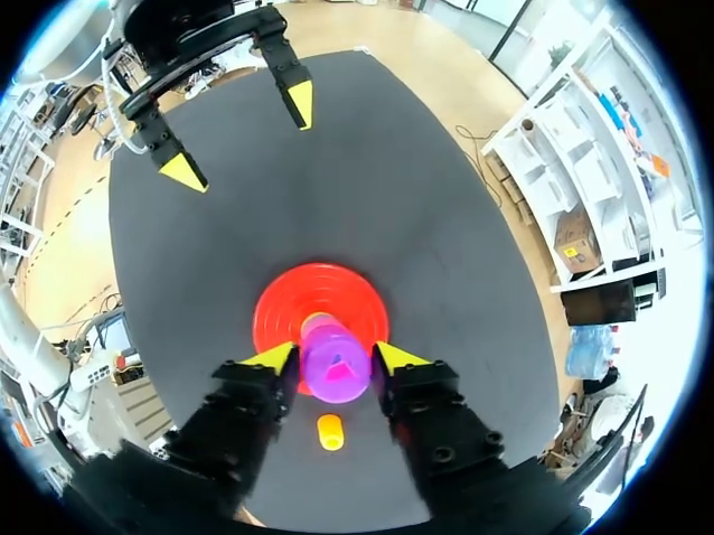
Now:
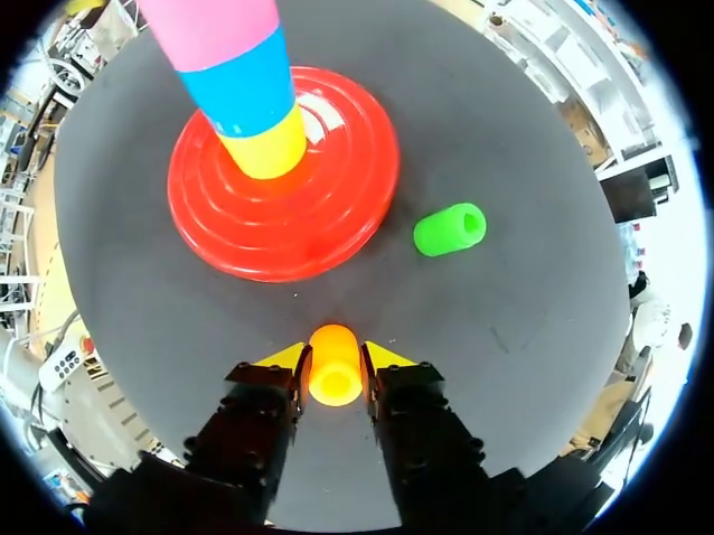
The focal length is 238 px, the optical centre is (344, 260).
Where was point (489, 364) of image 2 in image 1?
hidden
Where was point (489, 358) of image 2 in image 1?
hidden
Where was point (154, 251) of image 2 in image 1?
[236, 357]
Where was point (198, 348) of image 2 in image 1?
hidden
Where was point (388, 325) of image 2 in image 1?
[362, 421]
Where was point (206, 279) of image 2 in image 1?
hidden
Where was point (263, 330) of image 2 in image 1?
[299, 413]
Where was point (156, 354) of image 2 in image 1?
hidden
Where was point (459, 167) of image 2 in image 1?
[424, 350]
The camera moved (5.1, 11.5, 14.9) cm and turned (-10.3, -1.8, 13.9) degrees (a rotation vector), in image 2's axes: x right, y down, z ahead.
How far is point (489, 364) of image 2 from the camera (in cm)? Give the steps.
Match in image 1: hidden, so can't triangulate
Depth by eye ≈ 16.2 cm
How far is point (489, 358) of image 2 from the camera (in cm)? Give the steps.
Match in image 1: hidden, so can't triangulate
Depth by eye ≈ 16.2 cm
